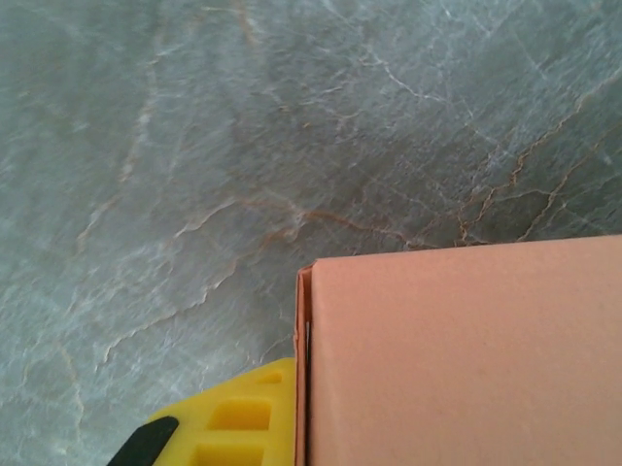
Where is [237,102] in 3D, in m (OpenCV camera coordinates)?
(-0.019, -0.037, 0.106)

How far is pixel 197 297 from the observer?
13.3 cm

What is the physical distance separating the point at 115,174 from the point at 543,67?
0.12 m

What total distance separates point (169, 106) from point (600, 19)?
11.5 centimetres

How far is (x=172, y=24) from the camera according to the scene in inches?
3.89

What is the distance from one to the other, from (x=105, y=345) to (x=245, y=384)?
93 mm

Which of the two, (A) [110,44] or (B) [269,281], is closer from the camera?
(A) [110,44]

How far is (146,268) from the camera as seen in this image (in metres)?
0.13

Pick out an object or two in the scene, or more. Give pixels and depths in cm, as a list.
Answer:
- paper box (466, 359): 5.4 cm

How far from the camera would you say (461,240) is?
0.12 m

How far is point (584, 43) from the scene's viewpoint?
98 millimetres

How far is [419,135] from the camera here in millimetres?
109

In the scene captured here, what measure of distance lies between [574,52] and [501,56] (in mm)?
19

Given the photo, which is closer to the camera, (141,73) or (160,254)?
(141,73)

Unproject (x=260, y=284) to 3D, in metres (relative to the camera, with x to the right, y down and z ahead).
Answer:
(-0.015, 0.017, 0.130)

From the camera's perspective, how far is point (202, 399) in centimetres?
7.0

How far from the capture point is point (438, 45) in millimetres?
99
